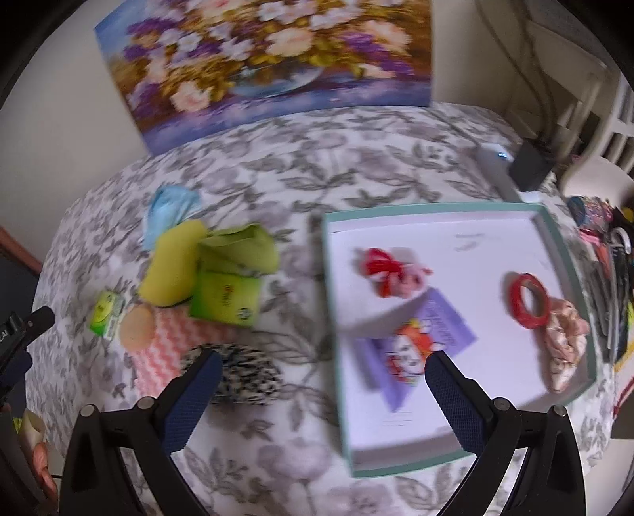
Q: From the camera's point of view, which is nearer: the blue face mask at <170, 206> or the red tape roll at <529, 305>?
A: The red tape roll
Q: Find the depth of the green cloth at <246, 246>. Report lengths in cm.
A: 17.8 centimeters
Q: Please tell me the depth of the red bow at <384, 270> as seen from the camera. Report lengths in cm.
A: 20.4 centimeters
Q: What's the camera depth reading for the yellow sponge at <174, 266>? Report lengths in cm.
A: 21.4 centimeters
Q: Quick one: depth of the leopard scrunchie at <241, 373>? Report lengths in cm.
A: 17.9 centimeters
